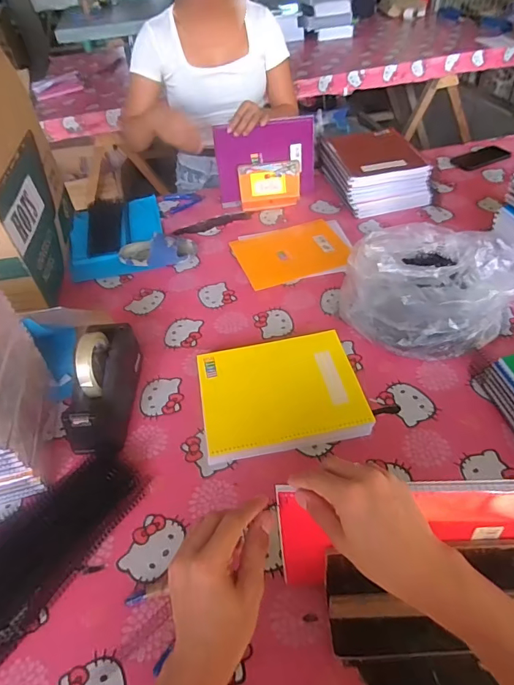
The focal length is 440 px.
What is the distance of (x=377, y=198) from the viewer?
43.38 inches

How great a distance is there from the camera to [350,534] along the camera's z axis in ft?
1.167

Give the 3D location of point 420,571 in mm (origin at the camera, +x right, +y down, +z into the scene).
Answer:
(123, 173, 335)

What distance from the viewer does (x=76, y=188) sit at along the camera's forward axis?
2.215m

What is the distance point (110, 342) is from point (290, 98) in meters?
0.959

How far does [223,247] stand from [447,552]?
858 mm

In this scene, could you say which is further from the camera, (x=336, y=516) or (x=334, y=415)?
(x=334, y=415)

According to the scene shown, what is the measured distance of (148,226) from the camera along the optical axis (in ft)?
3.908

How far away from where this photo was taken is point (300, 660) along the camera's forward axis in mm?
504

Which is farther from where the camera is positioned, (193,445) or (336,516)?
(193,445)

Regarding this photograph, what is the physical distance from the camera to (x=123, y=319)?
3.020ft

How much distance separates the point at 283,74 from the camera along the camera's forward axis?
1246 mm

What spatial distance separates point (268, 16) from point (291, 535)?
1.304m

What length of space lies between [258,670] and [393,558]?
10.77 inches

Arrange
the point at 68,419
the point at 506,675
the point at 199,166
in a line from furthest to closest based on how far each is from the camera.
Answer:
the point at 199,166 → the point at 68,419 → the point at 506,675

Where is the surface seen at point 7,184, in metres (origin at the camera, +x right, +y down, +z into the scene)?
(-0.472, -0.299, 0.834)

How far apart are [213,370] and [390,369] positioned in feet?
1.017

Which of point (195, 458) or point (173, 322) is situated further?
point (173, 322)

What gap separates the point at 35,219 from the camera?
0.934 meters

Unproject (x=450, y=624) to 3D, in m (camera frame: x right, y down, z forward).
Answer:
(0.141, 0.206, 0.325)

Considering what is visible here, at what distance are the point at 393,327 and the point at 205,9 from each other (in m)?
0.945

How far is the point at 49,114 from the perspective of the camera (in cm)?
209.8

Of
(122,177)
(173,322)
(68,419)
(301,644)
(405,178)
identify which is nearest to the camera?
(301,644)
